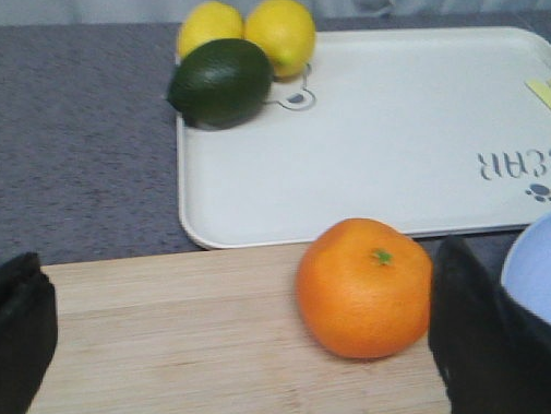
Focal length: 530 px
Along the viewing direction, how far away is the spot at 540,279? (in cm) Leave out the unit.
35.2
Which one's further back, the spot at 203,7 or the spot at 391,262?
spot at 203,7
Depth of the spot at 371,24 from the viewer? (in cm) Leave out the unit.
59.3
is the camera less than 29 cm away from the spot at 426,196
True or false?
false
From the camera, how far is the spot at 116,321? (in cm) Leave out the unit.
30.2
Tell me the distance between the spot at 277,368 and the spot at 540,279. (in cm) Leave out the unit.
18.2
Determine whether the spot at 277,368 is located at a distance greater than 69 cm from the camera. True or false?
false
